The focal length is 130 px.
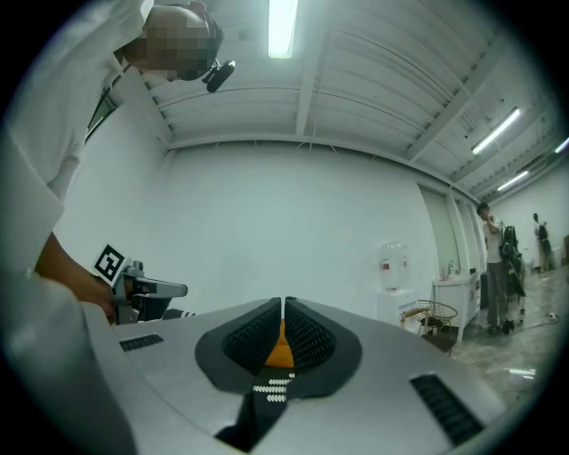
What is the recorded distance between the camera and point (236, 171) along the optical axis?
1.557 meters

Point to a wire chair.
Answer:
[433, 317]

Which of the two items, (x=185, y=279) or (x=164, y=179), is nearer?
(x=185, y=279)

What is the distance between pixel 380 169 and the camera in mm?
1787

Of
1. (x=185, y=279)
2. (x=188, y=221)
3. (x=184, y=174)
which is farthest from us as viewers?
(x=184, y=174)

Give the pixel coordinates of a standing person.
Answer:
[492, 267]

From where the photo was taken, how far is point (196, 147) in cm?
167.0

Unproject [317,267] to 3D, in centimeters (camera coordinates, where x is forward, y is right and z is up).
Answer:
(126.5, 33.3, -39.0)

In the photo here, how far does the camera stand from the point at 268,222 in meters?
1.373

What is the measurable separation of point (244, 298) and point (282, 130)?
201.0 centimetres

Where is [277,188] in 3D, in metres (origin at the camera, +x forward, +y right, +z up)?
(1.506, -0.066, 0.448)

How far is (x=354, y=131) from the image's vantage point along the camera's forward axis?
157.3cm

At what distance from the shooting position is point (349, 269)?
1.277 m

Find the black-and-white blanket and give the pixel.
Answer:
(272,391)

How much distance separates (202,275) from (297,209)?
1183 mm

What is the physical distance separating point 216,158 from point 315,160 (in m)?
1.346

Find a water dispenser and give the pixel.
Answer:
[391,267]

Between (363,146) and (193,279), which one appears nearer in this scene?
(193,279)

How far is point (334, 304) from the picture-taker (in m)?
1.163

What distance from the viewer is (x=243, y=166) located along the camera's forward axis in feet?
5.195

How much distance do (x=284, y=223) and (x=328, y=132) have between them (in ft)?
4.806
